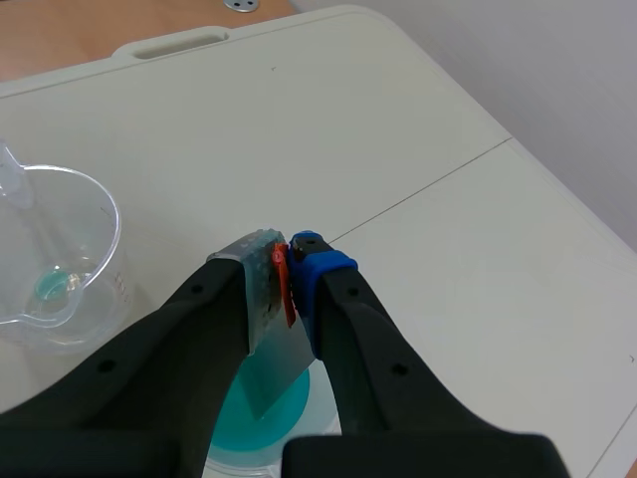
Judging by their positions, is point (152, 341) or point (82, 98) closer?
point (152, 341)

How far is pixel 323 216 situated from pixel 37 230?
0.687 ft

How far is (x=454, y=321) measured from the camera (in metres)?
0.32

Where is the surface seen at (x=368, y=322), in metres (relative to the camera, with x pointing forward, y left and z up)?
(0.078, -0.009, -0.017)

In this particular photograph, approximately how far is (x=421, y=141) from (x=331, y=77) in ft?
0.40

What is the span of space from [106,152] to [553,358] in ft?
1.36

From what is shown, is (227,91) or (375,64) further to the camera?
(375,64)

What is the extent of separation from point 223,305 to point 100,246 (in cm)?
22.1

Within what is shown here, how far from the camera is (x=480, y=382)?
0.990 ft

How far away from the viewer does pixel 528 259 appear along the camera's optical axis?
1.214 feet

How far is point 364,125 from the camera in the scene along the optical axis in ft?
1.33

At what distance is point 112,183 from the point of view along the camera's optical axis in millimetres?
311

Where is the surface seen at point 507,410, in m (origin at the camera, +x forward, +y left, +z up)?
(0.296, -0.141, -0.134)

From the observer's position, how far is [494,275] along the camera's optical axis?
0.35 metres

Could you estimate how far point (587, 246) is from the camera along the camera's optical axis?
0.40 meters

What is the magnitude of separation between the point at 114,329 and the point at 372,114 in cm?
31.4

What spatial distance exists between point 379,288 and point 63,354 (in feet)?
0.75

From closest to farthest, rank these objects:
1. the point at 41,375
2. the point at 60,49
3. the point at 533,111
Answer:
the point at 41,375, the point at 533,111, the point at 60,49

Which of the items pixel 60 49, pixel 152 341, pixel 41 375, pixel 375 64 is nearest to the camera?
pixel 152 341

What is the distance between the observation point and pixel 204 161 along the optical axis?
0.34 metres

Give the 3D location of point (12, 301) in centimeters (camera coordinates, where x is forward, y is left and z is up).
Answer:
(25.4, 20.7, -4.3)

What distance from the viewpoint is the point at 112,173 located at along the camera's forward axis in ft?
1.03

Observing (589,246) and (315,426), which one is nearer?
(315,426)
